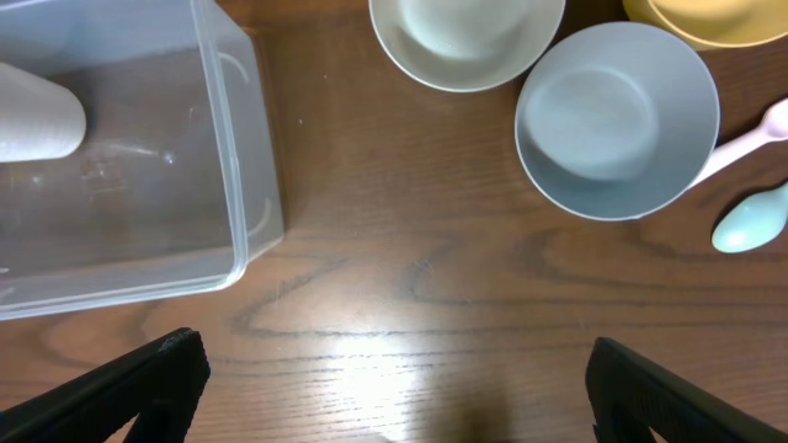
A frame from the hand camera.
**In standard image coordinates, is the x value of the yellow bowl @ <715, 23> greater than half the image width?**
Yes.

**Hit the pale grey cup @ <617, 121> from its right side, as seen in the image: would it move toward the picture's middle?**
Yes.

